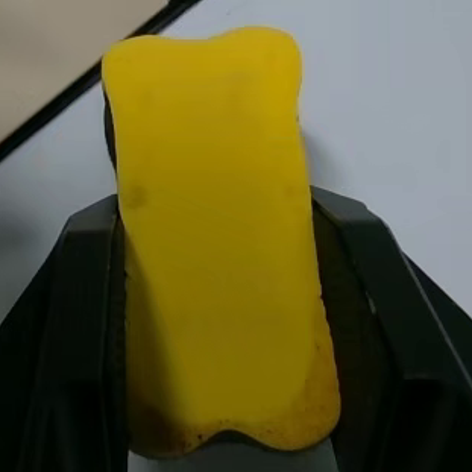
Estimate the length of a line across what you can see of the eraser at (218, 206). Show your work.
Actual size ≈ 6.1 cm
Edges: (206, 39), (236, 431)
Size in the image = sqrt((236 - 206)^2 + (431 - 39)^2) = 393 px
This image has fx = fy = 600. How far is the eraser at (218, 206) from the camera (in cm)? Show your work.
Distance = focal length * actual size / size in the image = 600 * 6.1 / 393 = 9.3 cm
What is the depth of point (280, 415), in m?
0.076
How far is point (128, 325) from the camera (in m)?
0.083
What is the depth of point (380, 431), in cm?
6.5
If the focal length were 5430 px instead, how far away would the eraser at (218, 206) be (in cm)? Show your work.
Distance = focal length * actual size / size in the image = 5430 * 6.1 / 393 = 84.3 cm
